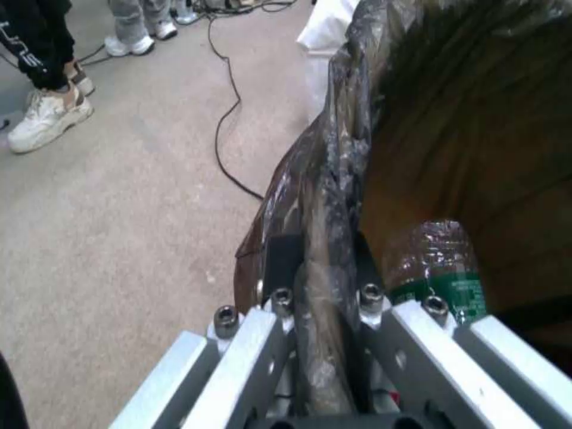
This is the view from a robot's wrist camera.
what depth is pixel [150, 106] at
Report lengths in centimeters. No need to be exact. Tell me briefly.

About 117 cm from the camera.

please estimate depth for pixel [113, 119]
Report lengths in centimeters. No need to be exact. Tell me briefly.

Close to 114 cm.

For this image, determine the depth of pixel [75, 368]. Report lengths in centimeters. No need to be exact. Tell me briefly.

Somewhere near 57 cm.

Under 100 cm from the camera, pixel [23, 273]? Return a boolean.

true

Please tell me whether pixel [204, 130] or pixel [151, 217] is farther from the camera. Tell me briefly.

Looks like pixel [204, 130].

